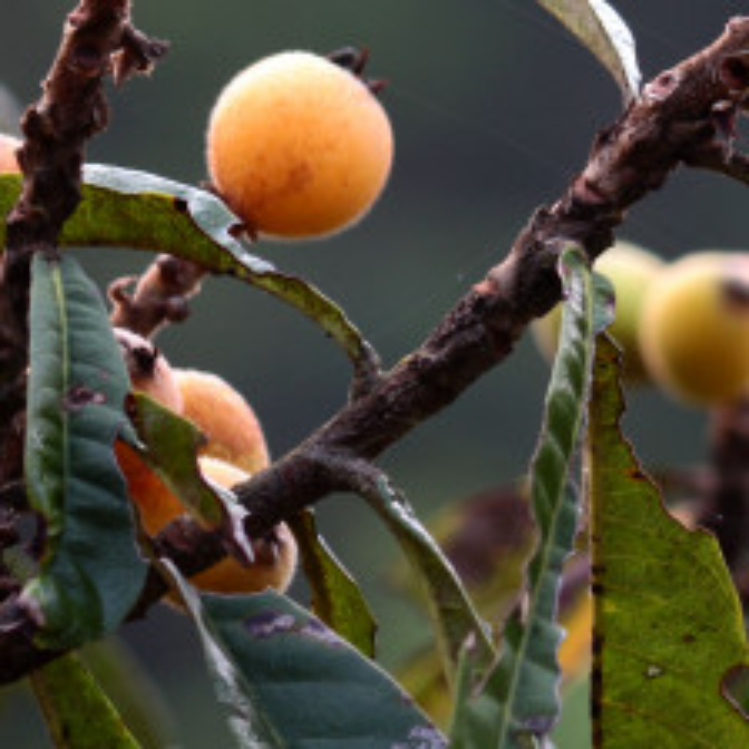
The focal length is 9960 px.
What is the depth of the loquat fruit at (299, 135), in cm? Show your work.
Edges: (204, 145), (395, 145)
True size ≈ 3.1 cm
Size in pixels = 395 - 204 = 191 px
Distance = focal length · true size / size in pixels = 9960 · 3.1 / 191 = 161.7 cm
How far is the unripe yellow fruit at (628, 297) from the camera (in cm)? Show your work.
Edges: (663, 259), (630, 382)
True size ≈ 3.0 cm
Size in pixels = √((663 - 630)² + (382 - 259)²) = 127 px
Distance = focal length · true size / size in pixels = 9960 · 3.0 / 127 = 235.3 cm
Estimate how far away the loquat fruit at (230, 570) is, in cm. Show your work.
Edges: (145, 463), (235, 595)
True size ≈ 2.5 cm
Size in pixels = √((235 - 145)² + (595 - 463)²) = 160 px
Distance = focal length · true size / size in pixels = 9960 · 2.5 / 160 = 155.6 cm
